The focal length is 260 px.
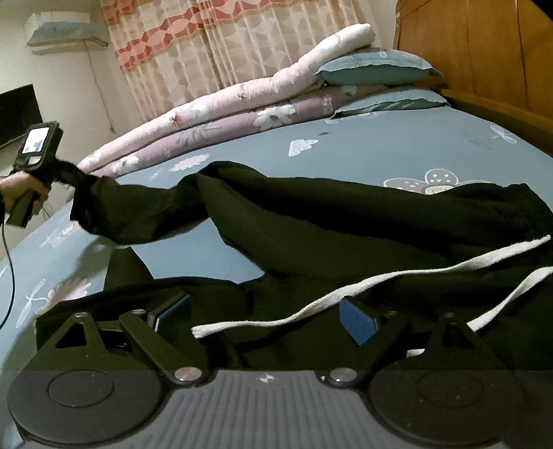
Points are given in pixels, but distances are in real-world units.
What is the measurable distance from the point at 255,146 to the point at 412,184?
0.499 m

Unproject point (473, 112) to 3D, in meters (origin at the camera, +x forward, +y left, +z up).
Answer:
(0.546, -0.563, 0.330)

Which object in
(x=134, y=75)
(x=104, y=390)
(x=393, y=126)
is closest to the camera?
(x=104, y=390)

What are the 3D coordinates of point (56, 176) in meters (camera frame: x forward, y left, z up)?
(0.324, 0.369, 0.088)

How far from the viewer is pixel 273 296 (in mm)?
196

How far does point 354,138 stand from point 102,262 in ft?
1.850

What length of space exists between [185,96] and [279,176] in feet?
7.488

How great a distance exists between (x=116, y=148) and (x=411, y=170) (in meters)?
1.279

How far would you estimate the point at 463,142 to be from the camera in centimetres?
40.2

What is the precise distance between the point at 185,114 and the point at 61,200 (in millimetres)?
1476

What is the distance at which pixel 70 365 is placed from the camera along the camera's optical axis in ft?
0.147

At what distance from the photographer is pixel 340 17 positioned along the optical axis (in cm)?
161.9

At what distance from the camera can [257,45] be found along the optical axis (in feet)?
6.169

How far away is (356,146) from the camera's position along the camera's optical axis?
503 millimetres

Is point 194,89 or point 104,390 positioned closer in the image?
point 104,390

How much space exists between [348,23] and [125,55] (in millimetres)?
2178

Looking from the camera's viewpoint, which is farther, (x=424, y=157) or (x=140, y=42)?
(x=140, y=42)

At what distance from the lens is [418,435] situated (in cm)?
3.2

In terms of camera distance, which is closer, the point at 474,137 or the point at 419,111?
the point at 474,137

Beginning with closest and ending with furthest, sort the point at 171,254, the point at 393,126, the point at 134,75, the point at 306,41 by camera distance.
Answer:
the point at 171,254 → the point at 393,126 → the point at 306,41 → the point at 134,75

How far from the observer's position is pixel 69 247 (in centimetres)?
49.8

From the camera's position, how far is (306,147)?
571mm

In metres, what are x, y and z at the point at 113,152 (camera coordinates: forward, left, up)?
(1.110, 0.814, 0.374)
